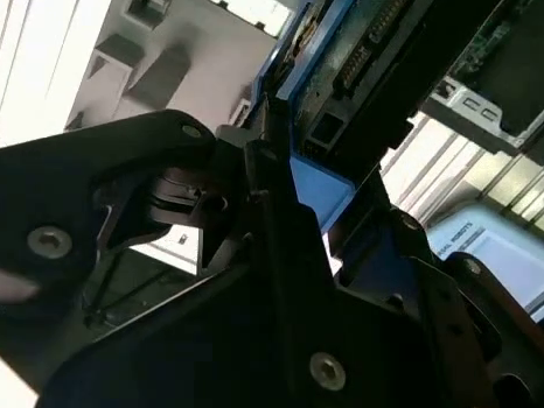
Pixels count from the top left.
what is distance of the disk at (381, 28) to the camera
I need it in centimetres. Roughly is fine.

11

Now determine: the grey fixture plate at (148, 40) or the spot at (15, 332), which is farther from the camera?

grey fixture plate at (148, 40)

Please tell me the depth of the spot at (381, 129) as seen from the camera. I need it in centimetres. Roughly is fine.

12

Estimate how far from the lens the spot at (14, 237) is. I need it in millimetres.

67

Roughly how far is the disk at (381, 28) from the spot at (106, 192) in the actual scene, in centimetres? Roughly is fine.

8

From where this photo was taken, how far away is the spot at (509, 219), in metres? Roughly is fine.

0.56

